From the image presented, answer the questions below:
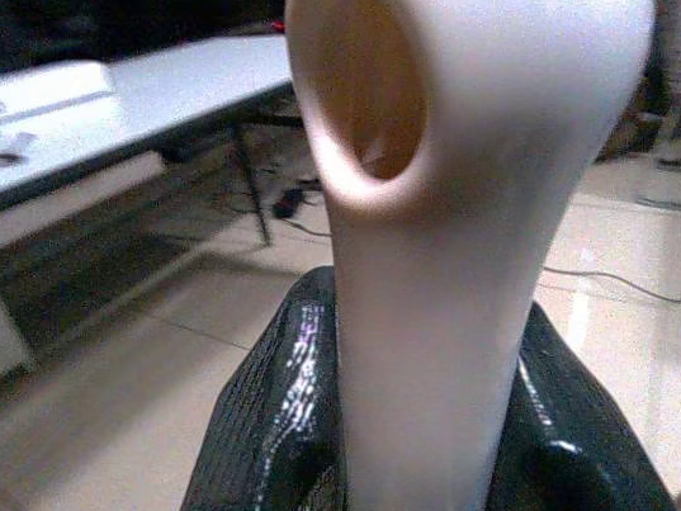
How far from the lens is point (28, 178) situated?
574 millimetres

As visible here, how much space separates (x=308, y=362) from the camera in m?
0.062

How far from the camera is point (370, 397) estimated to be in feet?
0.208

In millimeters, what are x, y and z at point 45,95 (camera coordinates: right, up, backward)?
(-499, 270, -877)

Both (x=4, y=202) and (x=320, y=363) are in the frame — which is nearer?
(x=320, y=363)

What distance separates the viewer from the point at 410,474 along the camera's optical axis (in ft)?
0.211

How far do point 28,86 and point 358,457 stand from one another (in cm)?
100.1

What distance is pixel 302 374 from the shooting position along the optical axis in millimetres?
61

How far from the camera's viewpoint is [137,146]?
2.173 feet

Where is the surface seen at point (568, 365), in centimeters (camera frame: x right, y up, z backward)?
(2.7, -1.3, -6.1)

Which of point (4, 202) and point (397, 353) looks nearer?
point (397, 353)

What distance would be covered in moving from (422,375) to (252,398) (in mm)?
20

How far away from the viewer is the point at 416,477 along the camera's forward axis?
64 millimetres

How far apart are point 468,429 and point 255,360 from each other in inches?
1.06

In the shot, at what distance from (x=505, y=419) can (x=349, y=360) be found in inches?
0.77

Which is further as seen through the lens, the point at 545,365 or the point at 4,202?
the point at 4,202

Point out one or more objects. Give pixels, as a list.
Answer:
- broom handle (455,188)

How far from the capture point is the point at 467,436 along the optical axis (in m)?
0.061
